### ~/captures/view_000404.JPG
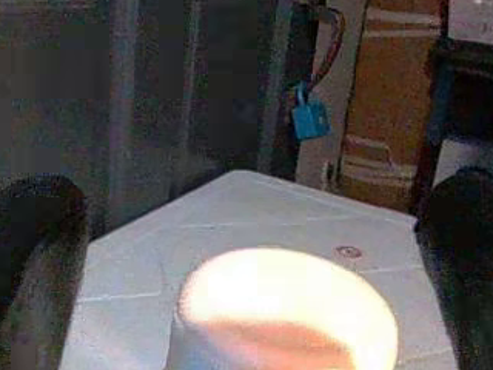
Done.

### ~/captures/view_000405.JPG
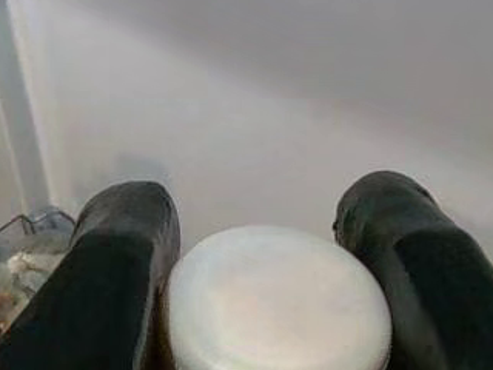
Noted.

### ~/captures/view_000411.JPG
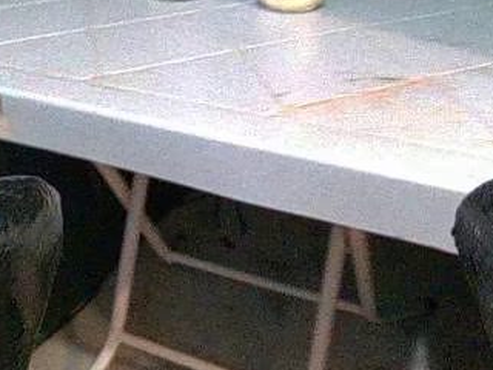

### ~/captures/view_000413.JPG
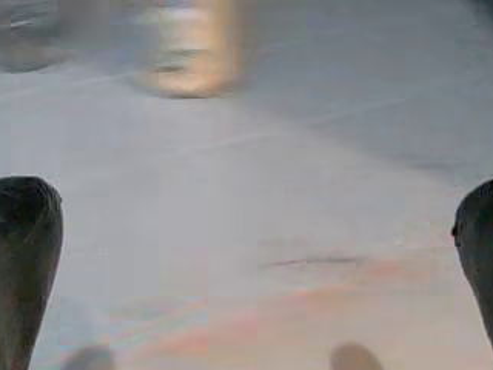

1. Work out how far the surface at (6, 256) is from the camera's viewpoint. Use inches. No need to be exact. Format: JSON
{"value_in": 3}
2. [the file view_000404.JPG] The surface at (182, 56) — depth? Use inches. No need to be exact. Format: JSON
{"value_in": 24}
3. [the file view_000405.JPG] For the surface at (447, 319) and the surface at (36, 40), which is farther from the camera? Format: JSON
{"value": "surface at (36, 40)"}
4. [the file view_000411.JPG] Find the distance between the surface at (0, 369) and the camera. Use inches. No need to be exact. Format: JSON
{"value_in": 3}
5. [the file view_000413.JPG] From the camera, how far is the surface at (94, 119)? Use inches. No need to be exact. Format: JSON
{"value_in": 12}
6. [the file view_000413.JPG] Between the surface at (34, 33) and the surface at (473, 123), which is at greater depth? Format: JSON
{"value": "surface at (34, 33)"}
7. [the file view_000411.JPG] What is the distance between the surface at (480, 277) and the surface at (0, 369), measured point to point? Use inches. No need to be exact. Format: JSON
{"value_in": 3}
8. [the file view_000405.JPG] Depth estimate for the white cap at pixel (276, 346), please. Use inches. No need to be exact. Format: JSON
{"value_in": 3}
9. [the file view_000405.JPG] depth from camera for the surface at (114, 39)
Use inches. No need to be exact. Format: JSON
{"value_in": 15}
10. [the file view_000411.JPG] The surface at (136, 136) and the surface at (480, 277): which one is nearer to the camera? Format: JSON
{"value": "surface at (480, 277)"}
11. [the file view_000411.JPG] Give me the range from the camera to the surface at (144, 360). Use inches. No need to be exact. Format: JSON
{"value_in": 44}
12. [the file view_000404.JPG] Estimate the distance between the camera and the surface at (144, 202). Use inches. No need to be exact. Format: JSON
{"value_in": 24}
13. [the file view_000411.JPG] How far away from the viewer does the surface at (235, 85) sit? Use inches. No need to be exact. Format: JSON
{"value_in": 15}
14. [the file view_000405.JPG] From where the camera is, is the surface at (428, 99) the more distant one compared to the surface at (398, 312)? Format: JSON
{"value": true}
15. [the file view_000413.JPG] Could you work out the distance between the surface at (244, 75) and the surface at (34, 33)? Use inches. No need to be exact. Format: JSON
{"value_in": 5}
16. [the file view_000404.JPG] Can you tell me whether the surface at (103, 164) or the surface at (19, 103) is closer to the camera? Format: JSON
{"value": "surface at (19, 103)"}
